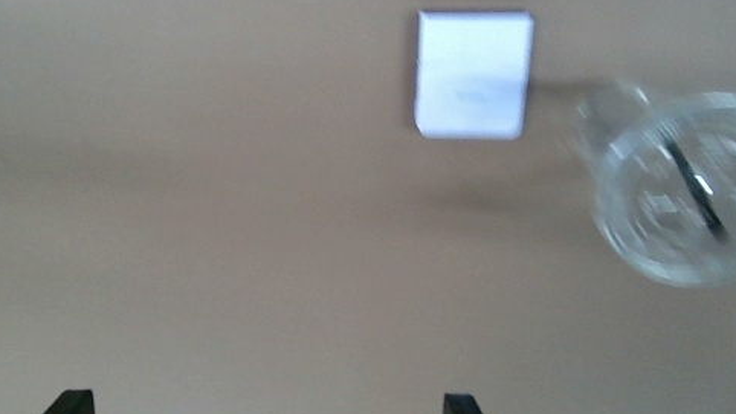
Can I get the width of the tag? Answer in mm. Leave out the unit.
77
